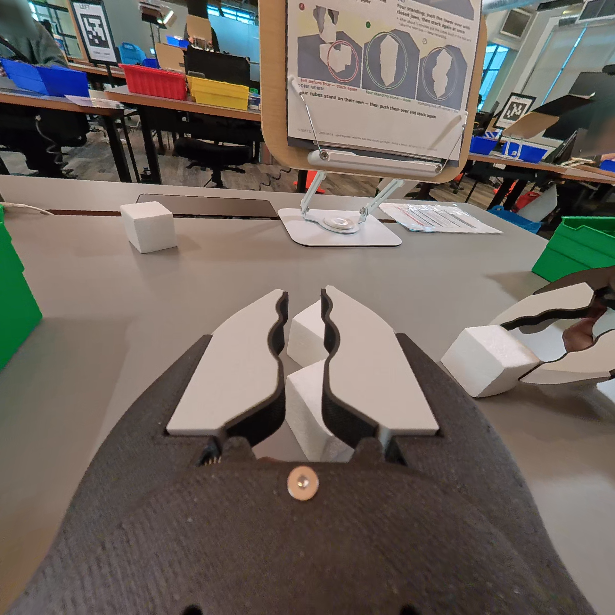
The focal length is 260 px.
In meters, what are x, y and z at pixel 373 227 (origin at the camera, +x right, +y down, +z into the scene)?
(0.141, -0.171, 0.551)

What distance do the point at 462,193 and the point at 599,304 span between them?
4980 millimetres

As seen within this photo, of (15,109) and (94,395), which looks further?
(15,109)

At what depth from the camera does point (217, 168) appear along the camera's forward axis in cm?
191.8

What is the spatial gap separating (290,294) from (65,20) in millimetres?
6864

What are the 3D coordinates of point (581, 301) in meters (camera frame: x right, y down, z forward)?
(0.254, -0.005, 0.239)

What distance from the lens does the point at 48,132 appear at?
122.8cm

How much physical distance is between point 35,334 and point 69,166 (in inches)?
133.38

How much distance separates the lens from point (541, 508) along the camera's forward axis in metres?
0.18

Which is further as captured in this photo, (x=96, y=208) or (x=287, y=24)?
(x=96, y=208)

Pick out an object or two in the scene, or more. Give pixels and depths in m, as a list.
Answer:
- laminated sheet (439, 218): 0.678 m

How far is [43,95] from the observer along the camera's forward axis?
116.9cm

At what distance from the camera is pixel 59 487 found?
0.15m

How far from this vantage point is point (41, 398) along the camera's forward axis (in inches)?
7.44

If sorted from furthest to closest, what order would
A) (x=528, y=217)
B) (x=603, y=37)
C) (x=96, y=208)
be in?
(x=603, y=37)
(x=528, y=217)
(x=96, y=208)

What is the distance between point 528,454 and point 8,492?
35.8cm

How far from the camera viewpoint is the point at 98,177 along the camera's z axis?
2401mm

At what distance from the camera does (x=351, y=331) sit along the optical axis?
0.10 meters
